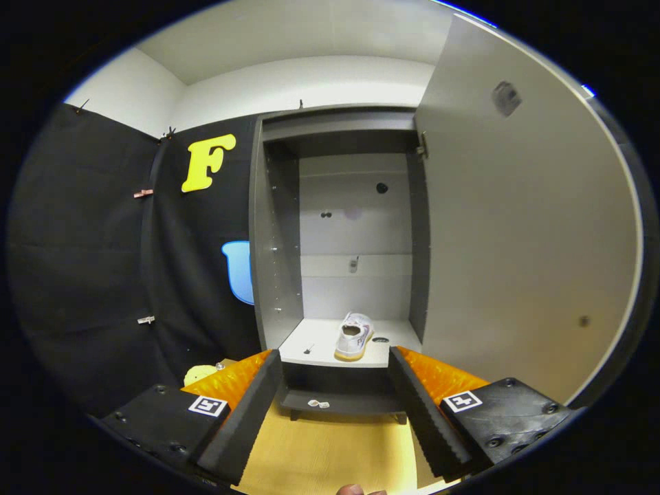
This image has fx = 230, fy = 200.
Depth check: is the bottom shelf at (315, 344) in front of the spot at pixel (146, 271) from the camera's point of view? Yep.
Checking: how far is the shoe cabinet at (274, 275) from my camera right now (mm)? 503 millimeters.
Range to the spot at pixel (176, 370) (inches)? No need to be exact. 29 inches.
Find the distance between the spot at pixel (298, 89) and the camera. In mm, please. 829 millimeters.
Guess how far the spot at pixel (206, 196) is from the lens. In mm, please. 815 millimeters.
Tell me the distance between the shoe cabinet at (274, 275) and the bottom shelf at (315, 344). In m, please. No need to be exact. 0.22 meters.
